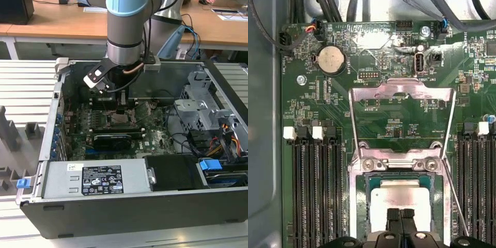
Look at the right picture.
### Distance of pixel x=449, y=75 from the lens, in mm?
183

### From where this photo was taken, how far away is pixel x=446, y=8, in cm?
14.9

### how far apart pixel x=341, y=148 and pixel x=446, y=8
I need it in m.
0.120

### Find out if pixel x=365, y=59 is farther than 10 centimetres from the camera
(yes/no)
Yes.

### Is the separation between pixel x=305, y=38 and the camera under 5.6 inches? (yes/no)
No.

